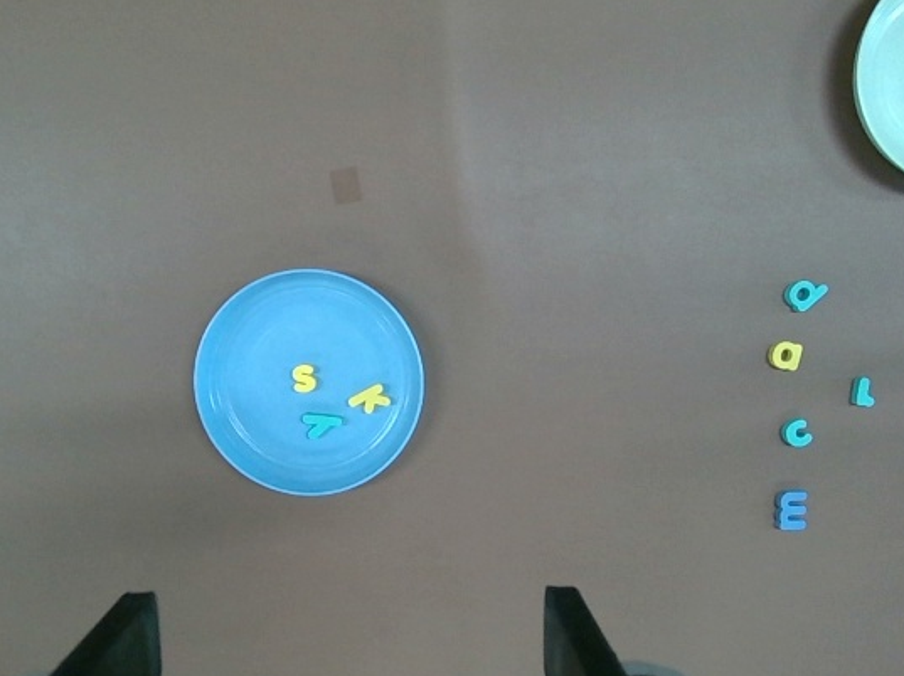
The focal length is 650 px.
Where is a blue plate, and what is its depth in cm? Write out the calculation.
Position in the image: (310, 369)
Opposite edges: (194, 382), (423, 382)
Size in pixels = 423 - 194 = 229 px
Physical size ≈ 19.7 cm
Distance from the camera = focal length * physical size / size in pixels = 650 * 19.7 / 229 = 55.9 cm
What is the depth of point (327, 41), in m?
0.551
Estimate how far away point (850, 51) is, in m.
0.551
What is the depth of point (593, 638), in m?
0.123
